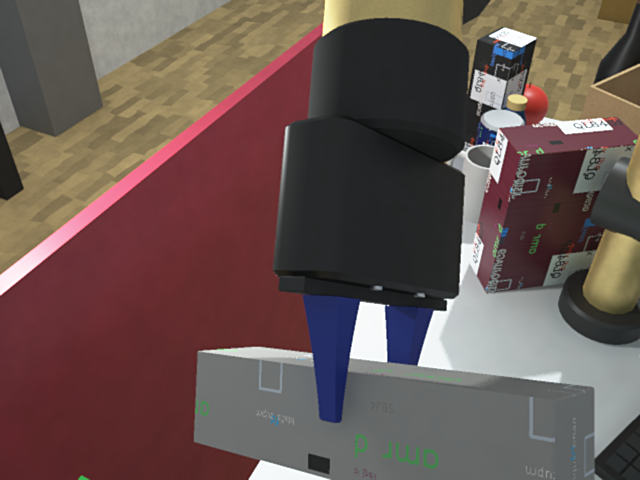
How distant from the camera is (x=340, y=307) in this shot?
0.255 meters

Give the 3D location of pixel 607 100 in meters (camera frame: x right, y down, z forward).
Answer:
(0.377, -0.183, 0.847)

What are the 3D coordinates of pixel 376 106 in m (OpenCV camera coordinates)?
(0.023, -0.054, 0.262)

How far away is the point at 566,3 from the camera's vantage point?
412.7cm

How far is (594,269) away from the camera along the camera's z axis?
0.791 meters

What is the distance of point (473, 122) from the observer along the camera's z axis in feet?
3.641

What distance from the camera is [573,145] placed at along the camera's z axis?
0.746m

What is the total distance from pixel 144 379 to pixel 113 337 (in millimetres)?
116

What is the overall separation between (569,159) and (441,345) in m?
0.268

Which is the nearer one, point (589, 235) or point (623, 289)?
point (623, 289)

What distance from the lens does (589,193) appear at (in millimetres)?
786

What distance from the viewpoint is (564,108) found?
308.1cm

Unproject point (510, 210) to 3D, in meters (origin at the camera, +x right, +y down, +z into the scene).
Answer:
(0.230, -0.036, 0.780)

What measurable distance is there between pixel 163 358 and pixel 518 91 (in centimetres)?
70.8

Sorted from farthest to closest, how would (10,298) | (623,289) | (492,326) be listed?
(492,326) > (623,289) > (10,298)

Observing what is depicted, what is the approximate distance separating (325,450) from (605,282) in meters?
0.616

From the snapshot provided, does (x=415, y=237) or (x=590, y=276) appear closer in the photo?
(x=415, y=237)

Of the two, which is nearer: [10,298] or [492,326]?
[10,298]

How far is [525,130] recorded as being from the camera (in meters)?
0.771

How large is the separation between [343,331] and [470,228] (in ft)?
2.471

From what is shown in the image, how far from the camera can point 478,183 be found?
0.941 m

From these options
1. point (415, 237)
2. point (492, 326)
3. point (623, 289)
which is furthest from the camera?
point (492, 326)

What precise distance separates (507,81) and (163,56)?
2793 mm
